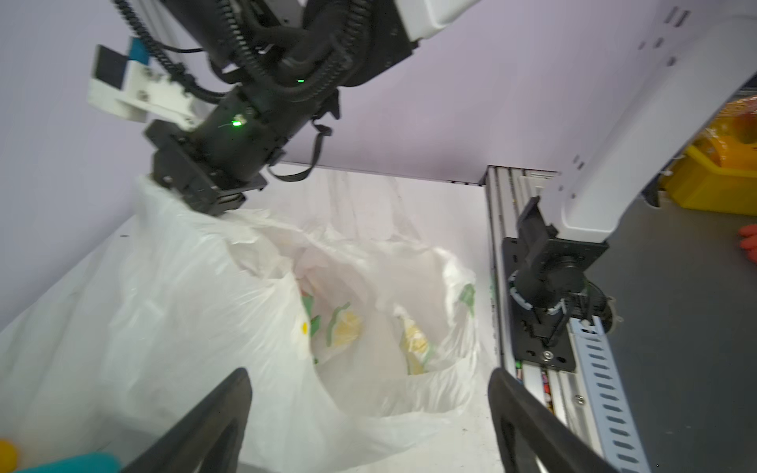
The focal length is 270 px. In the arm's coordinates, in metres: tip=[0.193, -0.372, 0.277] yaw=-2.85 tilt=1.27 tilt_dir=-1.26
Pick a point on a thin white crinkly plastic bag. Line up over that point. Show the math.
Thin white crinkly plastic bag: pixel (164, 306)
Where the gripper would land: (379, 445)
Gap right in the picture ≈ -0.138 m
Gap up in the picture ≈ 0.064 m
Picture right, in the arm's axes = (cos(yaw), sin(yaw)) = (cos(-2.85), sin(-2.85)) = (-0.958, -0.287)
Picture up, in the arm's axes = (-sin(yaw), cos(yaw)) = (0.287, -0.958)
Move = gap right × picture right + gap up × picture up = -0.138 × (-0.958, -0.287) + 0.064 × (0.287, -0.958) = (0.151, -0.022) m
Goal = tip + move = (0.193, -0.372) + (0.151, -0.022) = (0.344, -0.394) m
Length of the move = √(0.151² + (-0.022)²) = 0.153 m
Already lined up (within 0.02 m)? 0.153 ≥ 0.02, so no
